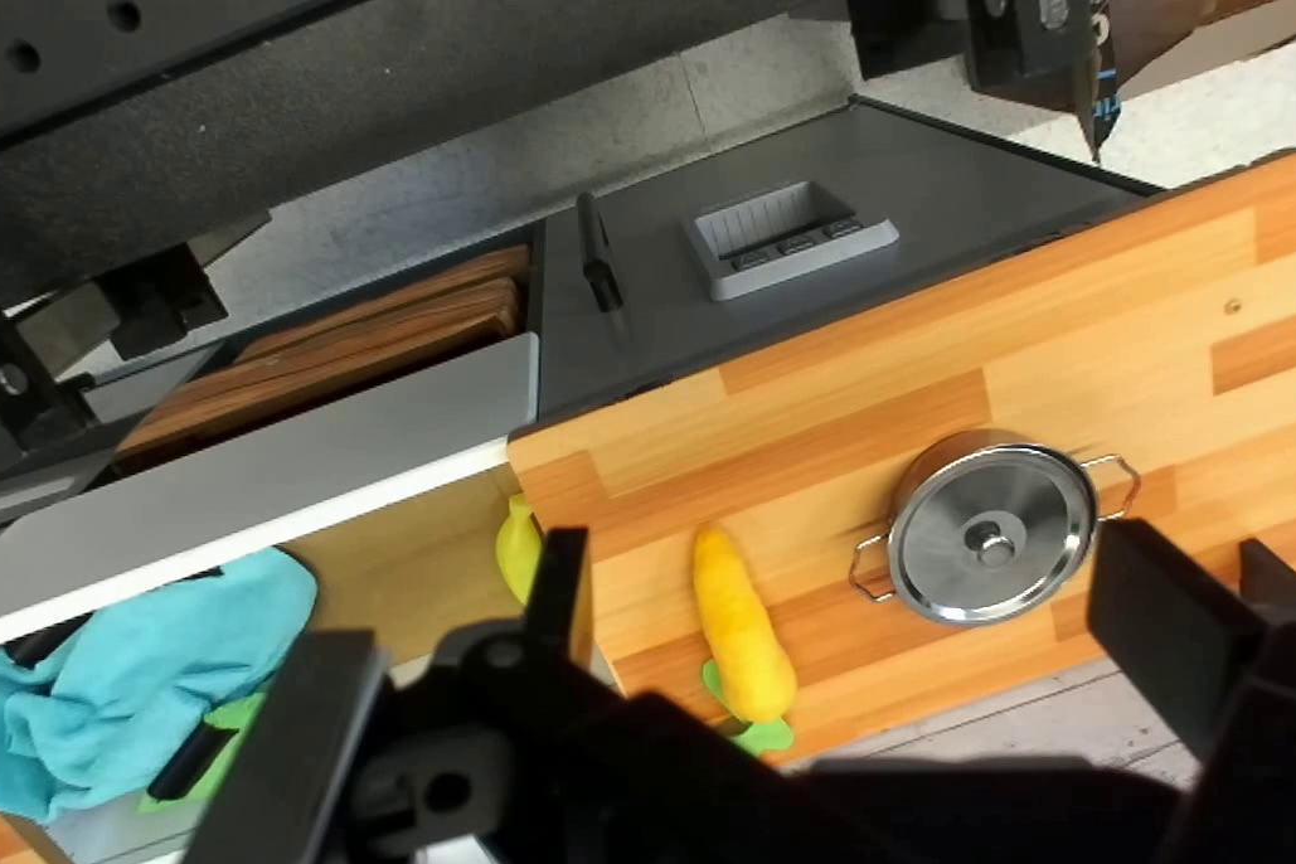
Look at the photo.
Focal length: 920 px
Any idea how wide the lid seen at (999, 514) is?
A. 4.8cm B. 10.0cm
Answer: B. 10.0cm
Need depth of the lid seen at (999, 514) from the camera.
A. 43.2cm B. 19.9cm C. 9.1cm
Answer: A. 43.2cm
